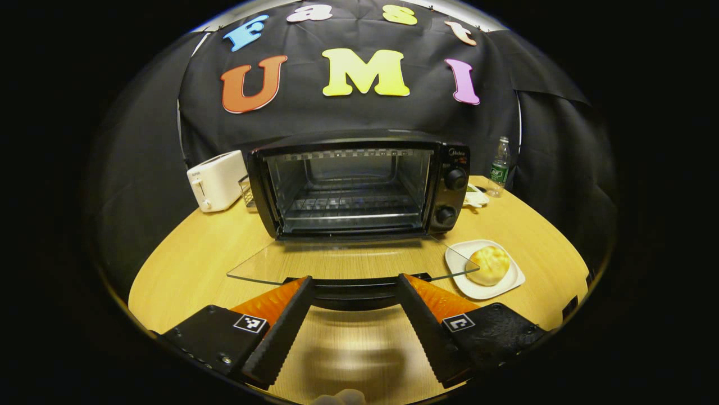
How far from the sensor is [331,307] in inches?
5.58

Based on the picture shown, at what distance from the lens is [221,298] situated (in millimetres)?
180

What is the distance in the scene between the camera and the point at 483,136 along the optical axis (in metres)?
0.59

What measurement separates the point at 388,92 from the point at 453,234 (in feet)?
1.82

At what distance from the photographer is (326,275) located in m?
0.24

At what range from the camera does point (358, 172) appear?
454 millimetres

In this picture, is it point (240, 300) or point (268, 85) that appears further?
point (268, 85)

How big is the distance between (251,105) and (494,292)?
2.818 ft

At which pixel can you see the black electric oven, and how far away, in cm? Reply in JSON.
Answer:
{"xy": [359, 185], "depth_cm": 42.3}

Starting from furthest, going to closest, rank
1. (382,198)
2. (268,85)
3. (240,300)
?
(268,85) → (382,198) → (240,300)

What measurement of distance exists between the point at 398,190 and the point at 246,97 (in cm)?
65.5

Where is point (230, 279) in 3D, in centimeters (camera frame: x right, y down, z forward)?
(-21.0, 13.8, 21.7)

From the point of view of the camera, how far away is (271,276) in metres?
0.24

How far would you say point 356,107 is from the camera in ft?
1.71

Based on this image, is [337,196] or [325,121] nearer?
[337,196]

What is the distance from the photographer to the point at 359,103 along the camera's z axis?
0.52 m

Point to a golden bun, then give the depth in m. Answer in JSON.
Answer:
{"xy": [487, 264], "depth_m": 0.193}

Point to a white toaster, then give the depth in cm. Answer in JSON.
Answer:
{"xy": [216, 180], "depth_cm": 35.5}

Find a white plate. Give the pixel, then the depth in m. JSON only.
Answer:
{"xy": [458, 275], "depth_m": 0.217}

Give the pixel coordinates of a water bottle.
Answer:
[499, 166]

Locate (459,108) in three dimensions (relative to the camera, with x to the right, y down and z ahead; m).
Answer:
(0.411, -0.445, 0.532)

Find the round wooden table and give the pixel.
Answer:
(191, 264)

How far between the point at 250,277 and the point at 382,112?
25.12 inches
